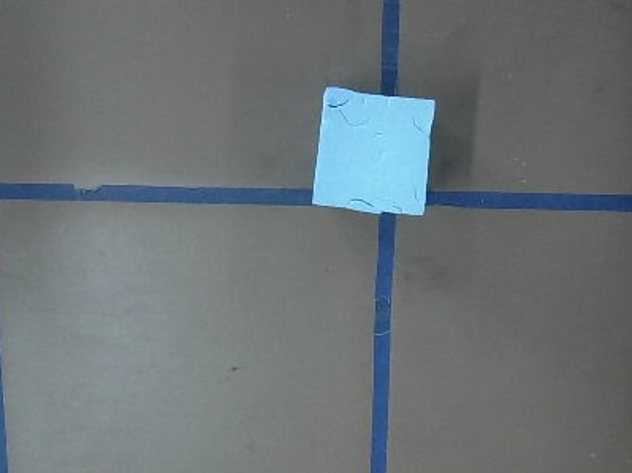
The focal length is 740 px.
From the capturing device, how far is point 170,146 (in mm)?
452

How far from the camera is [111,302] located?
1.522 feet

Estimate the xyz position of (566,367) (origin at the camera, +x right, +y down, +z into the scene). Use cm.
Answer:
(15.7, 8.2, 45.2)

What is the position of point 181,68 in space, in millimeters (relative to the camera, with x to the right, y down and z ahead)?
(-79, -99, 447)

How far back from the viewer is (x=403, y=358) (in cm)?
45.7

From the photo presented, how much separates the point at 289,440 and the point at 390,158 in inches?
7.80

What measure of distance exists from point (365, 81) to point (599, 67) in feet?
0.452

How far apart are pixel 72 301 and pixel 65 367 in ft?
0.143

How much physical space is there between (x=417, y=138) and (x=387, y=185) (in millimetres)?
29

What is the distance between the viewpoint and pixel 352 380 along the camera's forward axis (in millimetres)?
461

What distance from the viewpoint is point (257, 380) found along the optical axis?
18.28 inches

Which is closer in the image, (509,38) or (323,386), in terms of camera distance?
(509,38)

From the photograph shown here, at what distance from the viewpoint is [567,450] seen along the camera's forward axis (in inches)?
18.01

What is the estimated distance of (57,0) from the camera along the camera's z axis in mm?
447

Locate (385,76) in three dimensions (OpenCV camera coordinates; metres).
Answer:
(0.041, -0.094, 0.440)

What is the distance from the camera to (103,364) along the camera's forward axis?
46.9 cm

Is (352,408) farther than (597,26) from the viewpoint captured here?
Yes

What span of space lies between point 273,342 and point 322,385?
1.63 inches

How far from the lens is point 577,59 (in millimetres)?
432

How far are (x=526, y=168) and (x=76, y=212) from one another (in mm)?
274
